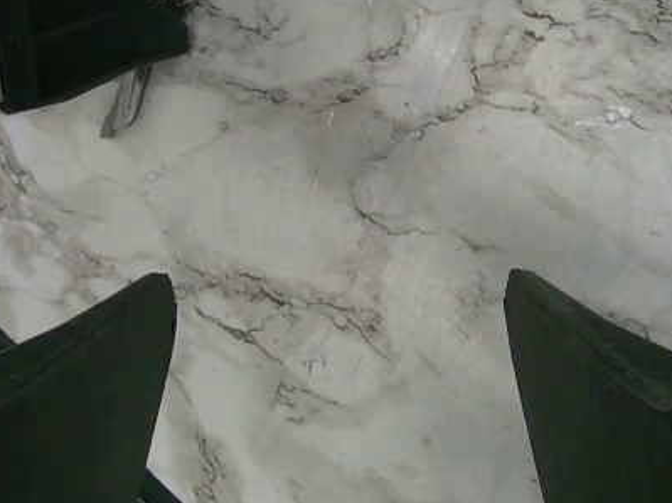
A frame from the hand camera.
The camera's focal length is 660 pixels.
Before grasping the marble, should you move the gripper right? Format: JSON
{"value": true}
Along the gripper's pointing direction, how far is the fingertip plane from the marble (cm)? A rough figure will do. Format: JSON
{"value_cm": 7}
